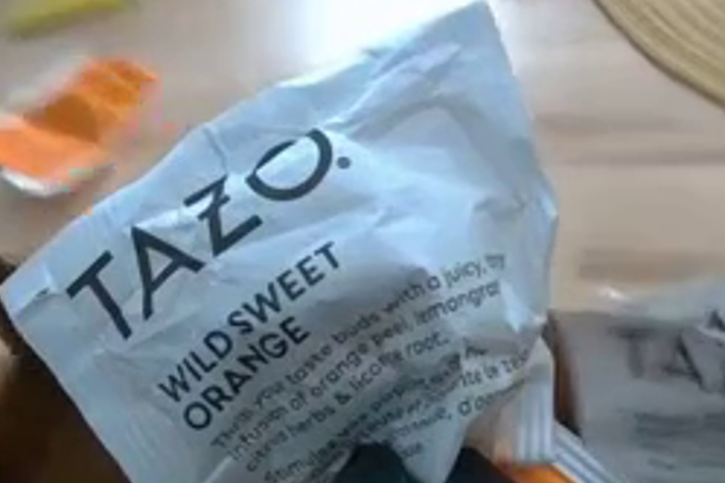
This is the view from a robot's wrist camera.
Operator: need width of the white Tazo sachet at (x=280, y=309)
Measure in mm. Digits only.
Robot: 40
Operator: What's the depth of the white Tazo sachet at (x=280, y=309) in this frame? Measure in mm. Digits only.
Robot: 100
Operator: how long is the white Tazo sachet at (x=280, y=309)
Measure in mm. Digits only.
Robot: 59
